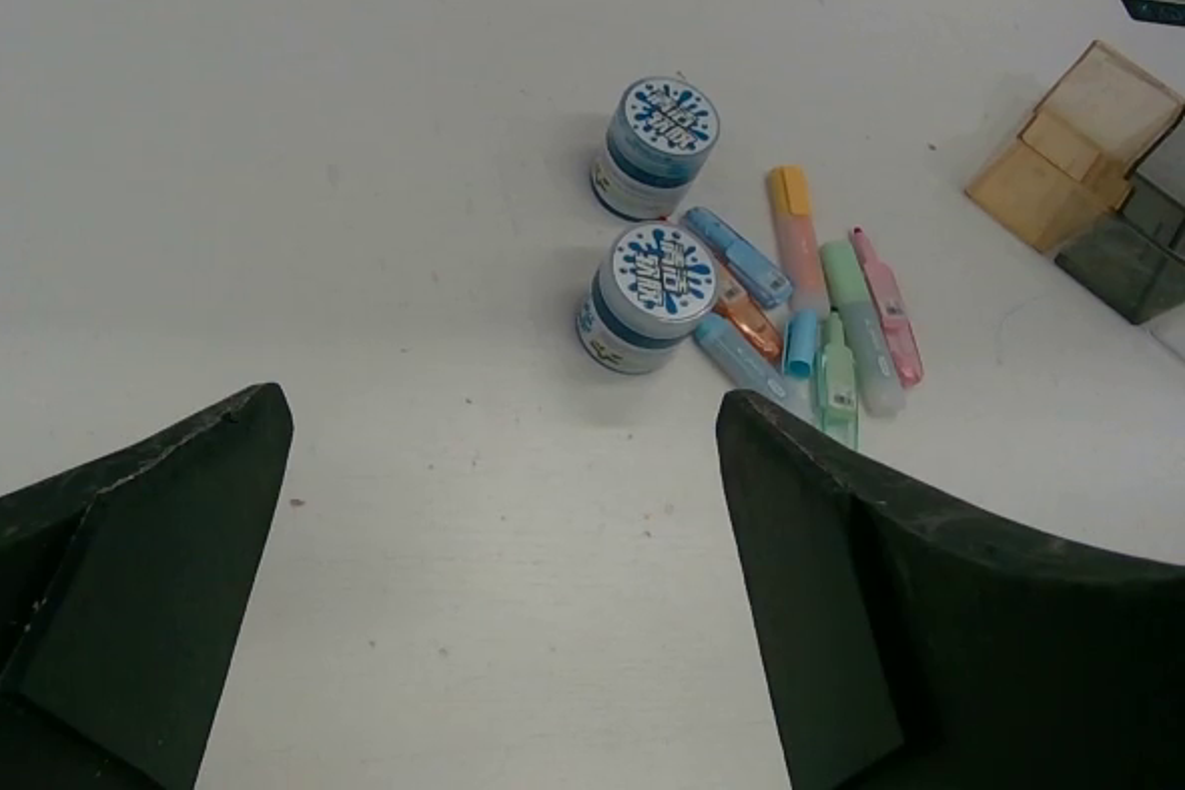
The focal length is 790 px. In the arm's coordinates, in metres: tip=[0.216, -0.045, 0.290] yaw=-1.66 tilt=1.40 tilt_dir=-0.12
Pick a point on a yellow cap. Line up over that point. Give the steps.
Yellow cap: pixel (791, 197)
Spot straight below the gripper: (401, 622)
Offset right in the image ≈ 0.238 m
Offset up in the image ≈ 0.279 m
Image right, in the arm's axes = (cos(yaw), sin(yaw)) = (cos(-1.66), sin(-1.66)) = (-0.089, -0.996)
Image up, in the arm's axes = (-sin(yaw), cos(yaw)) = (0.996, -0.089)
Move = offset right × image right + offset up × image up = 0.238 × (-0.089, -0.996) + 0.279 × (0.996, -0.089) = (0.257, -0.262) m
Target = tip + move = (0.216, -0.045) + (0.257, -0.262) = (0.473, -0.307) m
Distance to move = √(0.257² + (-0.262)²) = 0.367 m
Lined up already (within 0.02 m)? 0.367 ≥ 0.02, so no
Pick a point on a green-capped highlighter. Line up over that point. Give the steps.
Green-capped highlighter: pixel (835, 367)
Spot straight below the gripper: (401, 622)
Offset right in the image ≈ 0.253 m
Offset up in the image ≈ 0.156 m
Image right, in the arm's axes = (cos(yaw), sin(yaw)) = (cos(-1.66), sin(-1.66)) = (-0.089, -0.996)
Image up, in the arm's axes = (-sin(yaw), cos(yaw)) = (0.996, -0.089)
Move = offset right × image right + offset up × image up = 0.253 × (-0.089, -0.996) + 0.156 × (0.996, -0.089) = (0.133, -0.266) m
Target = tip + move = (0.216, -0.045) + (0.133, -0.266) = (0.349, -0.311) m
Distance to move = √(0.133² + (-0.266)²) = 0.297 m
Lined up already (within 0.02 m)? 0.297 ≥ 0.02, so no
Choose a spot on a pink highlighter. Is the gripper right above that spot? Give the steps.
Pink highlighter: pixel (885, 289)
Spot straight below the gripper: (401, 622)
Offset right in the image ≈ 0.299 m
Offset up in the image ≈ 0.216 m
Image right, in the arm's axes = (cos(yaw), sin(yaw)) = (cos(-1.66), sin(-1.66)) = (-0.089, -0.996)
Image up, in the arm's axes = (-sin(yaw), cos(yaw)) = (0.996, -0.089)
Move = offset right × image right + offset up × image up = 0.299 × (-0.089, -0.996) + 0.216 × (0.996, -0.089) = (0.189, -0.317) m
Target = tip + move = (0.216, -0.045) + (0.189, -0.317) = (0.405, -0.362) m
Distance to move = √(0.189² + (-0.317)²) = 0.369 m
Lined up (within 0.02 m)? 0.369 ≥ 0.02, so no
